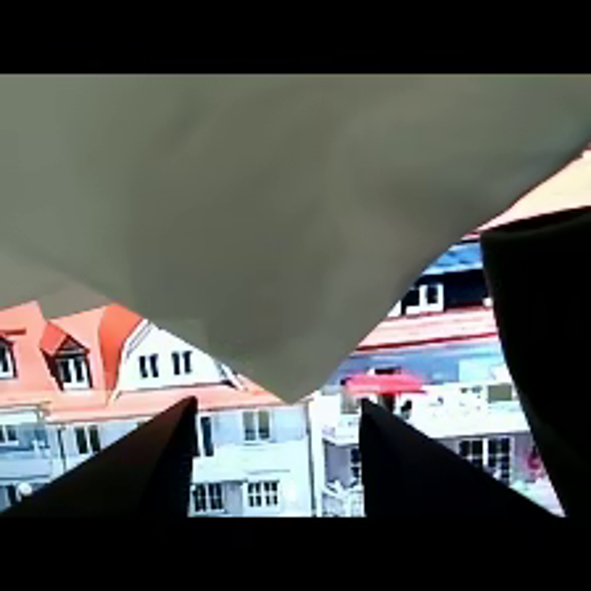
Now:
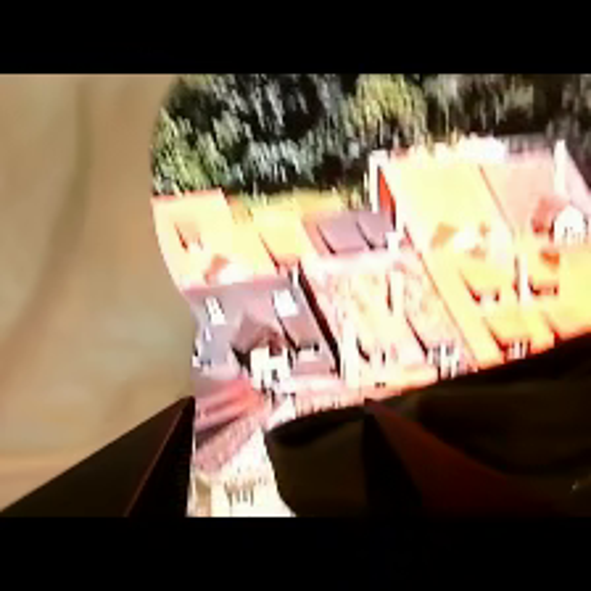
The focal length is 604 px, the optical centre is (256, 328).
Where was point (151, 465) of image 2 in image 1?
on the gripper
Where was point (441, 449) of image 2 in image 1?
on the gripper
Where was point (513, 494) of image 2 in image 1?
on the gripper
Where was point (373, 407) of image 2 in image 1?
on the gripper
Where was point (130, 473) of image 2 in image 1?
on the gripper
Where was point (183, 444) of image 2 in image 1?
on the gripper
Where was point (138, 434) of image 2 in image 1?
on the gripper
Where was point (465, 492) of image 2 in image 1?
on the gripper
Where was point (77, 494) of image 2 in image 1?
on the gripper
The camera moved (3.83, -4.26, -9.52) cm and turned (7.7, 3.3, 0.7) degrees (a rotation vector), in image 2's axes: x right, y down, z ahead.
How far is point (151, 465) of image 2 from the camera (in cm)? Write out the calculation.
Match in image 1: it moves with the camera, so can't triangulate
Depth ≈ 12.4 cm
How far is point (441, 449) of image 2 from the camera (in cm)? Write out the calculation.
Match in image 1: it moves with the camera, so can't triangulate
Depth ≈ 13.1 cm
